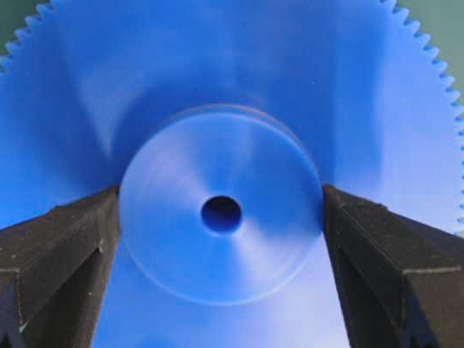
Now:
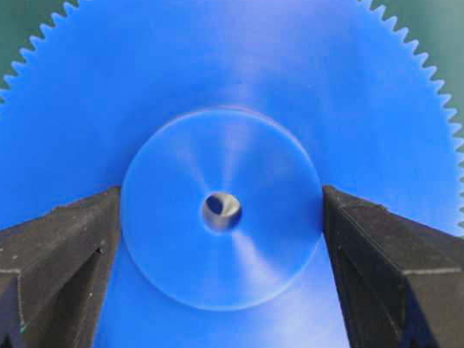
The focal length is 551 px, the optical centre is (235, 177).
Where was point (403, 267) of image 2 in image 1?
on the gripper
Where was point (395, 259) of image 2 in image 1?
on the gripper
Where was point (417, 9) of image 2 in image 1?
out of view
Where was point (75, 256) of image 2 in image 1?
on the gripper
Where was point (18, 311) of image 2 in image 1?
on the gripper
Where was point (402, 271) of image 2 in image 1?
on the gripper
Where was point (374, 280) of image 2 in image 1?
on the gripper
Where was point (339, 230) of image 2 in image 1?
on the gripper
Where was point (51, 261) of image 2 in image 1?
on the gripper
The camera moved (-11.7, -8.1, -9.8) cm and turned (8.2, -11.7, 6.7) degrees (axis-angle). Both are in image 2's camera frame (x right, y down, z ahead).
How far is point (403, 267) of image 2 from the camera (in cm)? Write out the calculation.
Match in image 1: it moves with the camera, so can't triangulate
Depth ~ 9.9 cm
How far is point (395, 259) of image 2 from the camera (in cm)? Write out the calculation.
Match in image 1: it moves with the camera, so can't triangulate
Depth ~ 10.3 cm
